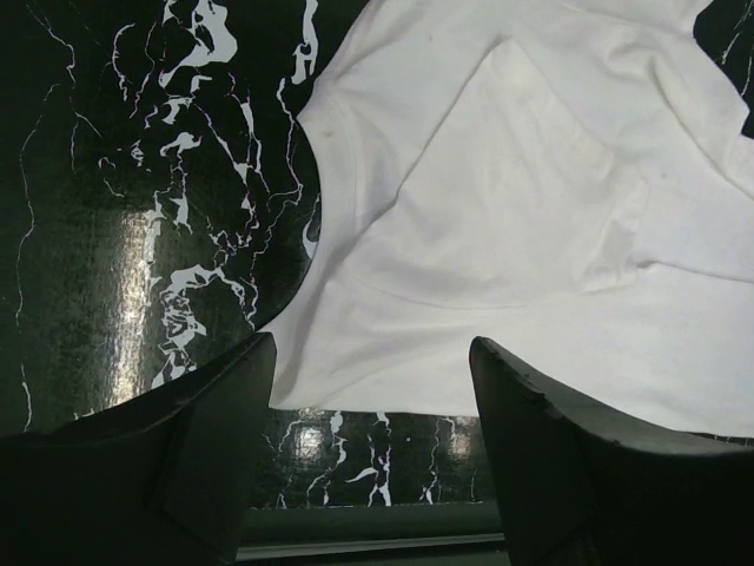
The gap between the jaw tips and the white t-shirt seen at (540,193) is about 23 centimeters.
